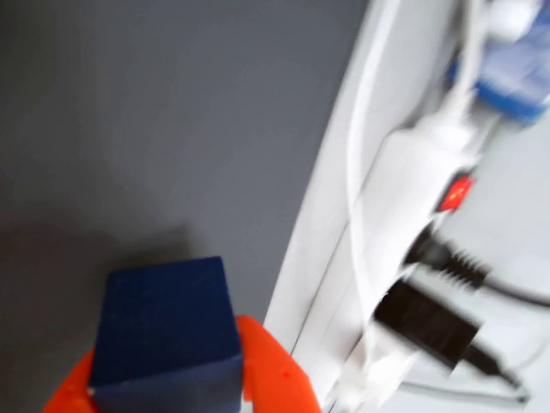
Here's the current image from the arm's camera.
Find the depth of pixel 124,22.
Maybe 91 millimetres.

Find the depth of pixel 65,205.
Maybe 104 millimetres.

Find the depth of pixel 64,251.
Maybe 112 millimetres.

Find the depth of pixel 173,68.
Maybe 107 millimetres.

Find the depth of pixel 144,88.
Maybe 104 millimetres.

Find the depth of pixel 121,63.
Maybe 96 millimetres.

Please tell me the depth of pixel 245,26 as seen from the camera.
Its depth is about 119 millimetres.

